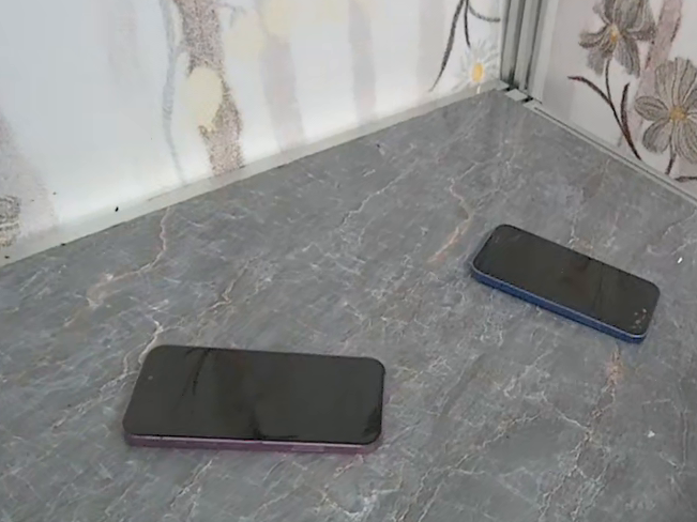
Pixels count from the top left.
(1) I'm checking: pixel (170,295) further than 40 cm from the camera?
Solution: Yes.
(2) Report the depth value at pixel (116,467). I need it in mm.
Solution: Approximately 431 mm.
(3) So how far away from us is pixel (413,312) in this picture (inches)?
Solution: Approximately 20.8 in.
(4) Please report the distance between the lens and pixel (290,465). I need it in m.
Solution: Approximately 0.427 m.
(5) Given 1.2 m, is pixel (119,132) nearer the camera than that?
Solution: Yes.
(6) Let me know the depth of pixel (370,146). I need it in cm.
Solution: Approximately 71.0 cm.
